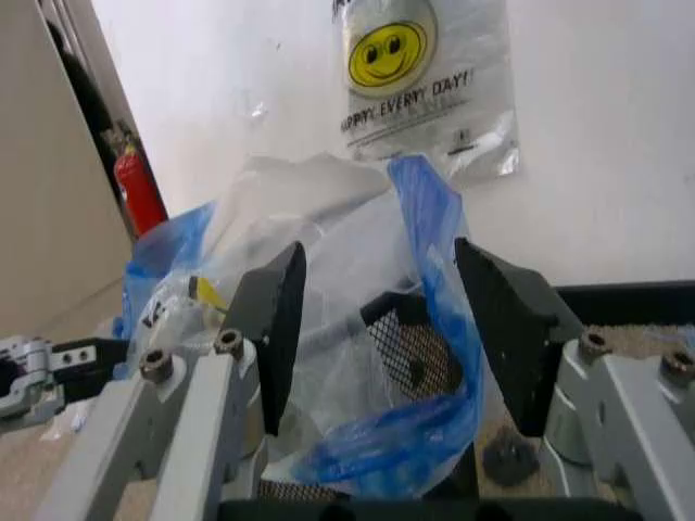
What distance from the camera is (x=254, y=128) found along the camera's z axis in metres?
0.745

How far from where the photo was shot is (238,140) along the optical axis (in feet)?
2.560

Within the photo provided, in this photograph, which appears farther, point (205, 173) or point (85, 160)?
point (85, 160)

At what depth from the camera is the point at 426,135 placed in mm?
544

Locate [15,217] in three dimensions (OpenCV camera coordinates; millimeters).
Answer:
(-1741, -185, 1835)

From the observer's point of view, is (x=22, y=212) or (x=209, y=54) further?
(x=22, y=212)

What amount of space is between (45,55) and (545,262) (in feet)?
8.454

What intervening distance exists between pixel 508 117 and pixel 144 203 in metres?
0.962

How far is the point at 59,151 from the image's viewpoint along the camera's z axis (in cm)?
198.9

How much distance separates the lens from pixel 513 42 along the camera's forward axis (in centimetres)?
46.7

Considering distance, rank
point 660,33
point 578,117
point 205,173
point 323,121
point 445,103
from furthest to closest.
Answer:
point 205,173, point 323,121, point 445,103, point 578,117, point 660,33

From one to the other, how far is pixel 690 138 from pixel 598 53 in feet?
0.416

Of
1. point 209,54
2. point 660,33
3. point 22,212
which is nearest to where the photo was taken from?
point 660,33

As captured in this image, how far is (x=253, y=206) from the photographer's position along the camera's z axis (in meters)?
0.307

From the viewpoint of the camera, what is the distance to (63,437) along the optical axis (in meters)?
0.835

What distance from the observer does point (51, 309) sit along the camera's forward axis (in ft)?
6.432

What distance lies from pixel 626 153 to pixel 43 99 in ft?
8.479

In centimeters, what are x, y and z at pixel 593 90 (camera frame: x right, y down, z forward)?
(31.5, -16.5, 44.0)

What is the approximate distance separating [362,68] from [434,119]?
0.411 ft

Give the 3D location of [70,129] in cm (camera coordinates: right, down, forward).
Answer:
(-160.9, -59.0, 203.0)

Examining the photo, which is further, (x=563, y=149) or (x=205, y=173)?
(x=205, y=173)

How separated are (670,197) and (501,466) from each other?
33.1cm

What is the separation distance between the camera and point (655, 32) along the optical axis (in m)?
0.396
